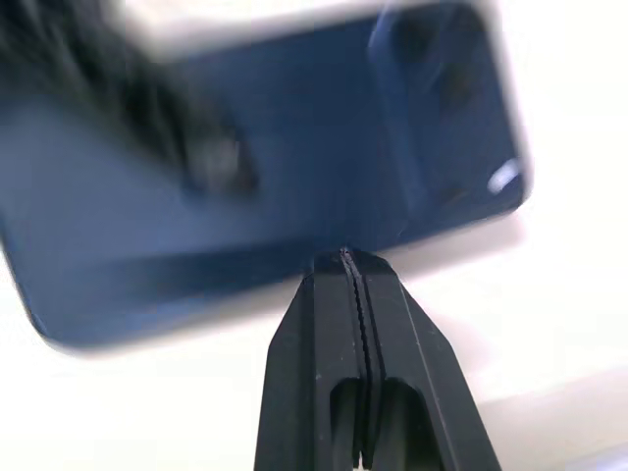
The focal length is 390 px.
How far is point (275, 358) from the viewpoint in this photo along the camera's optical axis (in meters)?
0.06

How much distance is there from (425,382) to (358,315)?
0.02 metres

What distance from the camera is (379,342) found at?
2.43 inches

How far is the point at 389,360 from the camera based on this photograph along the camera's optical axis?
0.195 feet

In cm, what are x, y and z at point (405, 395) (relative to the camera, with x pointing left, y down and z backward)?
(-1.4, 2.4, -5.7)

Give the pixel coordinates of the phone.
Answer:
(293, 146)

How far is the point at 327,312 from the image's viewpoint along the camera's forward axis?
0.220 ft

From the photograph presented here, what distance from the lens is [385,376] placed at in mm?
57

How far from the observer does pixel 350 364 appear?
0.06 metres

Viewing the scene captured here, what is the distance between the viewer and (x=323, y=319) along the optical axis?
0.07 metres

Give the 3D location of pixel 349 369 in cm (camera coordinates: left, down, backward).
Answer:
(-0.6, 2.0, -5.8)

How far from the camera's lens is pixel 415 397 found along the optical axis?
56mm
